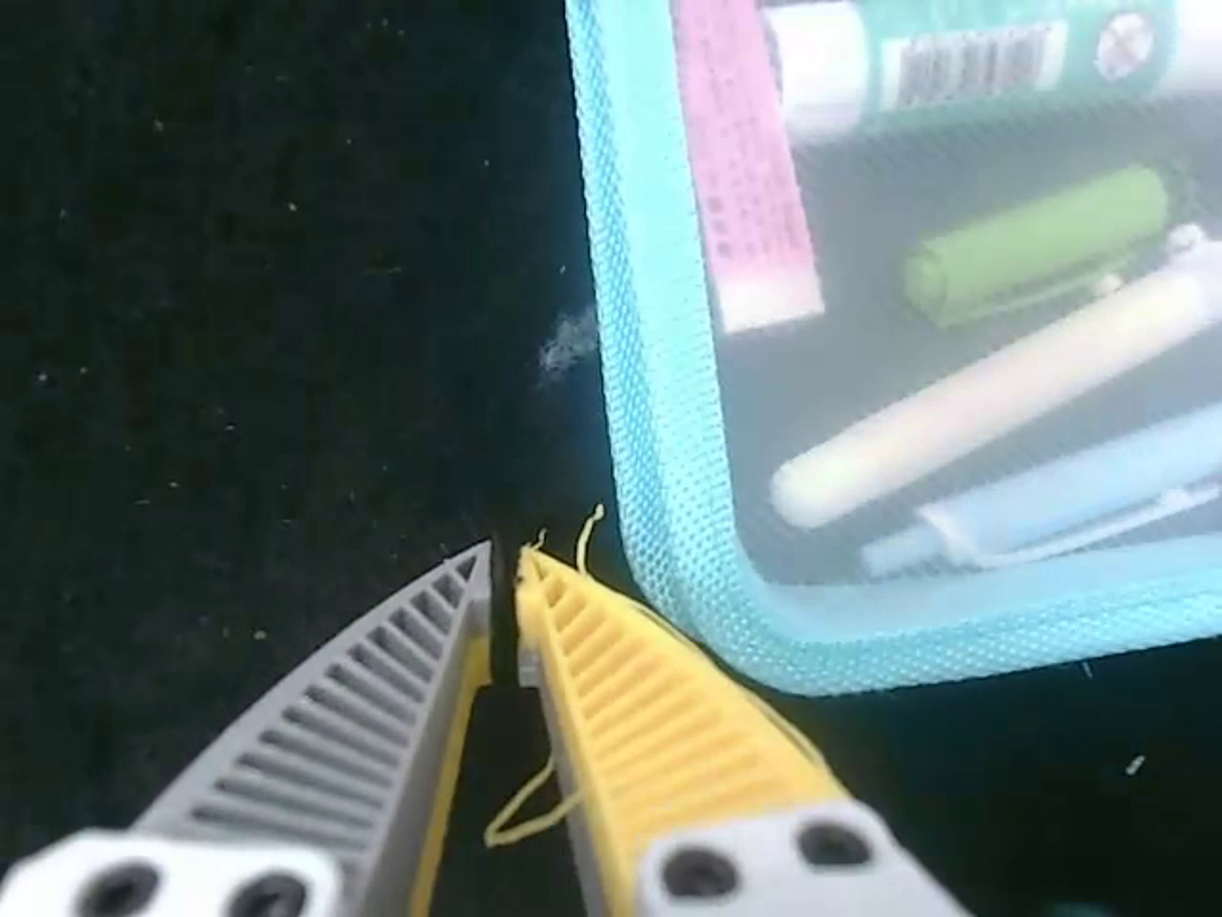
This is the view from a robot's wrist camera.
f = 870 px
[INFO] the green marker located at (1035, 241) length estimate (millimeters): 49
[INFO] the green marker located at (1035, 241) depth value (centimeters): 14
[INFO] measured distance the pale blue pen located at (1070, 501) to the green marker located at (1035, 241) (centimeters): 4
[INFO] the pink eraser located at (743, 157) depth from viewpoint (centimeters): 14
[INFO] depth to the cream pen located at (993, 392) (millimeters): 142
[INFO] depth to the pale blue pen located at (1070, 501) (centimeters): 14
